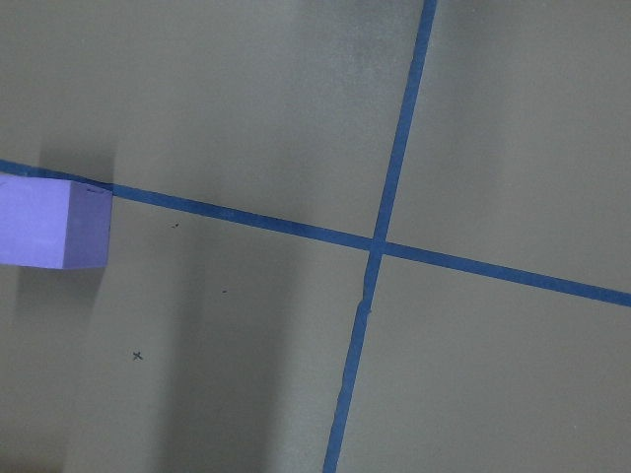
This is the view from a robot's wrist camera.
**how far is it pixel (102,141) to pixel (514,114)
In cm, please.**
32.6

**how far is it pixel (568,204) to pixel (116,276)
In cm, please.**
35.7

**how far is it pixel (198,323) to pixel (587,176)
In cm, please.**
32.4

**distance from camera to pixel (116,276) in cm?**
35.9

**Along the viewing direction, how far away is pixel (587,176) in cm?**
35.4

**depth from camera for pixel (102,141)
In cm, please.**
36.2

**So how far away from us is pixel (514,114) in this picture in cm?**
35.6

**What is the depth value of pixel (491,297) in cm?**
35.3

